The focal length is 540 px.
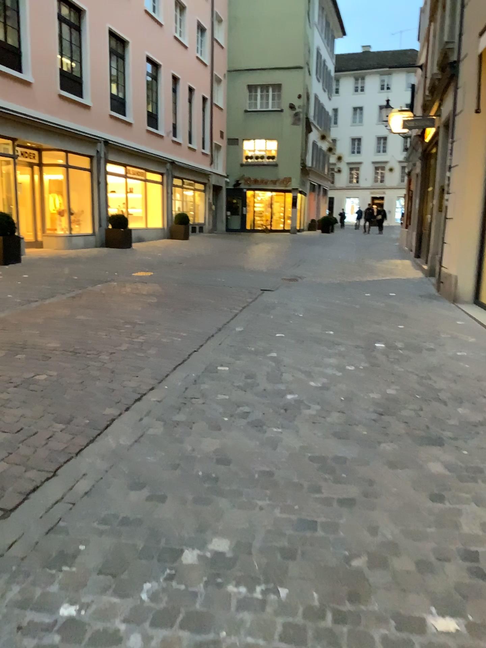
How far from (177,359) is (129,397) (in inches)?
39.4

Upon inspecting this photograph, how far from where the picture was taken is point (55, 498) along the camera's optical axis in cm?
241

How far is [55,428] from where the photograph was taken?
315cm

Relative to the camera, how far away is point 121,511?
7.57 feet

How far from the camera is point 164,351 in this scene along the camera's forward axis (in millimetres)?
4891

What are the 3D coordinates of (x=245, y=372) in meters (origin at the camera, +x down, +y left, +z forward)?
(0.45, -0.03, 4.37)

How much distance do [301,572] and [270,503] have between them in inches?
18.5

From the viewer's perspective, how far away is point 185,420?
3.35m

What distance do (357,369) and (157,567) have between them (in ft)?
9.27

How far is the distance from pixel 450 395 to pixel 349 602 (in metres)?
2.36

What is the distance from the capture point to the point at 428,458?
2.81 metres

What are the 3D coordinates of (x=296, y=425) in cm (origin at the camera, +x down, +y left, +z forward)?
(66, -33, 326)

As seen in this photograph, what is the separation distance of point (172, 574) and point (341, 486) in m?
0.95

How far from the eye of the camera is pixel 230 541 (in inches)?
82.5

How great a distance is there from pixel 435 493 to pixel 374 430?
29.4 inches

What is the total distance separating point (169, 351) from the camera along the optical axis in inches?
193

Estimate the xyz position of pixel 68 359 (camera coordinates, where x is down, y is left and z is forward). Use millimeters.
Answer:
(352, 1436, 4457)

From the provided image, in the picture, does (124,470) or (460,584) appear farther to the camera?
(124,470)

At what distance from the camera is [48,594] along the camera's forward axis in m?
1.80
